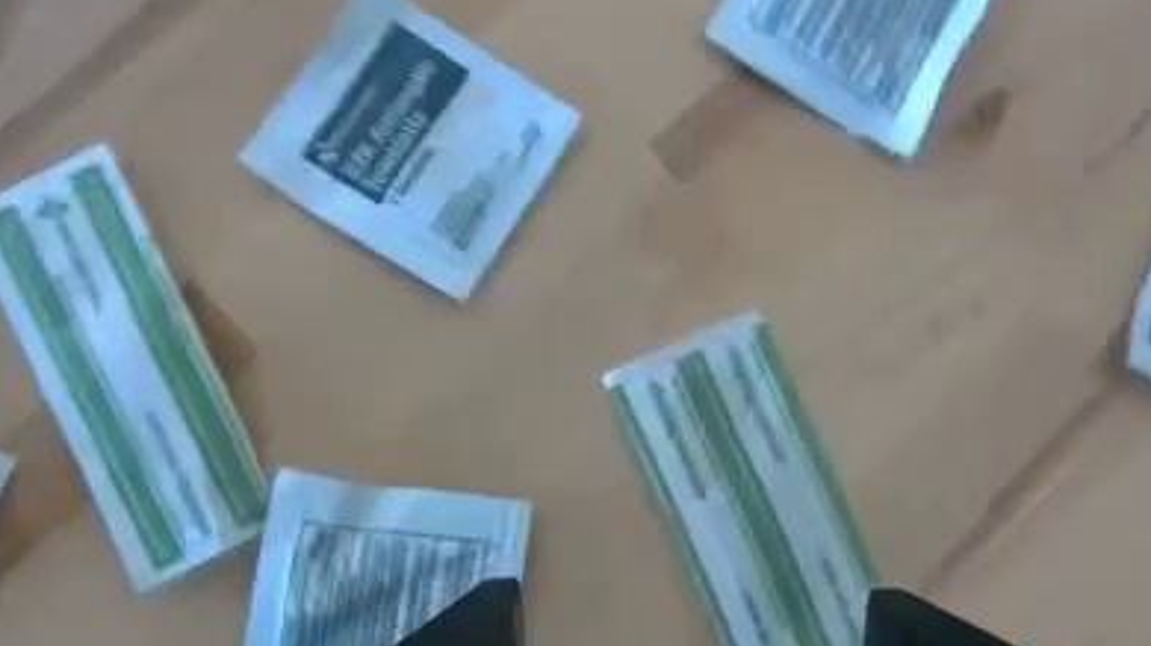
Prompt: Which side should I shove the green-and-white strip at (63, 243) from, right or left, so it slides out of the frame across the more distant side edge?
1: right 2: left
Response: 2

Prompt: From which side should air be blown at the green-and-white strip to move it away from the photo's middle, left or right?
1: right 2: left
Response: 1

